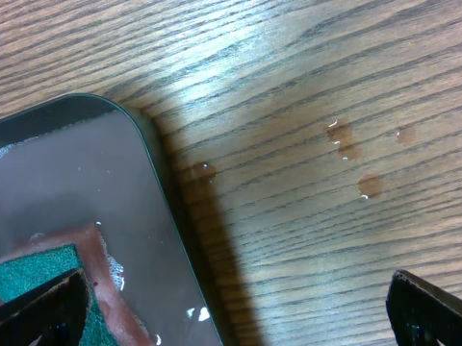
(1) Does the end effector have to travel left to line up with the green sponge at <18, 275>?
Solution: Yes
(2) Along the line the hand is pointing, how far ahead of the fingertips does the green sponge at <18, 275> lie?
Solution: Something like 60 millimetres.
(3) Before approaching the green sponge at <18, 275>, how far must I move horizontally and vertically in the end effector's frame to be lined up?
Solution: The gripper should go 121 millimetres left and 53 millimetres down.
